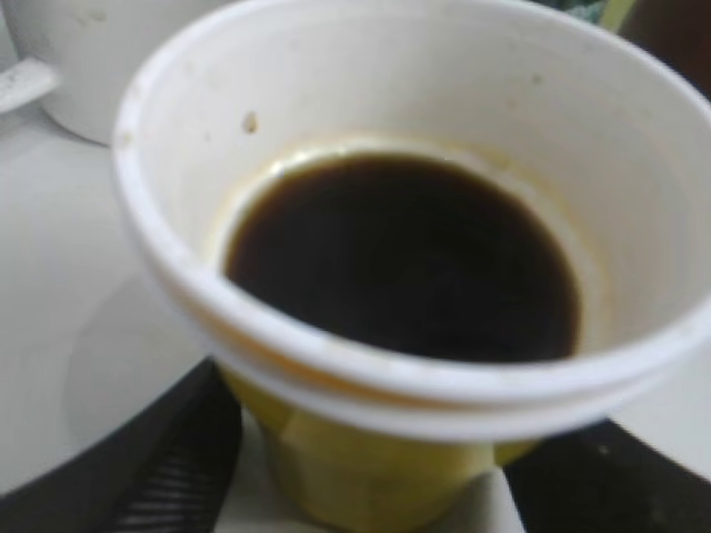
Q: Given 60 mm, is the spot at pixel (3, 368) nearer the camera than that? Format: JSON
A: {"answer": false}
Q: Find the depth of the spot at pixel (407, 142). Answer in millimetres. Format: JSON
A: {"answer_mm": 102}
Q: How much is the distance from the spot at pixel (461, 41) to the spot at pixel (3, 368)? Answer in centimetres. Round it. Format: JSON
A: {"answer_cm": 12}
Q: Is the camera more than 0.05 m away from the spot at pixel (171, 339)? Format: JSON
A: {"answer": true}
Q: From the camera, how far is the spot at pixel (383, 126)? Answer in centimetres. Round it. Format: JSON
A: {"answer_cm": 10}
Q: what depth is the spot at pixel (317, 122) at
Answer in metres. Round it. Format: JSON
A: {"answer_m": 0.10}
